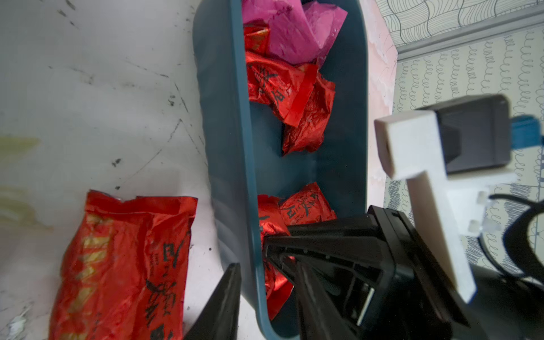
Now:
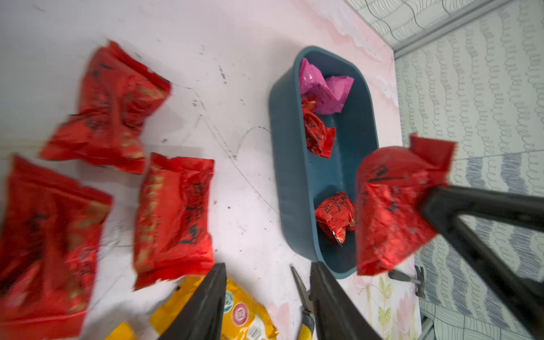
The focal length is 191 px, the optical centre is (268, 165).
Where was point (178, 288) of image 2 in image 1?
out of view
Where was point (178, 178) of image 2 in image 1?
[138, 230]
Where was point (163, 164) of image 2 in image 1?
[111, 208]
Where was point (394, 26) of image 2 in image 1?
[405, 25]
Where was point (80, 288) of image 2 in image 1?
out of view
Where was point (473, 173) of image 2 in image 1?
hidden
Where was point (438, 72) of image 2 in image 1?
[434, 86]
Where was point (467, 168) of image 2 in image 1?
hidden
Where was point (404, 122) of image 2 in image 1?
hidden
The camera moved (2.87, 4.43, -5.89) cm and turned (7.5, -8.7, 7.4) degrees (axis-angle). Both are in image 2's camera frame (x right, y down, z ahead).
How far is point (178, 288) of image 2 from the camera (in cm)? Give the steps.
Same point in image 1: out of view, so can't triangulate
Estimated depth ~ 16.5 cm
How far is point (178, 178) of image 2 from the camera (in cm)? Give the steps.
Same point in image 1: (138, 230)
Lens distortion: small
Without the rotation = (138, 230) rotated by (-7.5, 8.7, -7.4) degrees = (181, 267)
Disparity in y = 267 - 178 = 89 px
Pixels from centre = 267 - 165 = 102 px
Depth = (focal length * move down - pixels from centre * move ahead) / disparity = (191 * 4.43 - 102 * (-5.89)) / 89 = (846.13 - (-600.78)) / 89 = 1446.91 / 89 = 16.3 cm
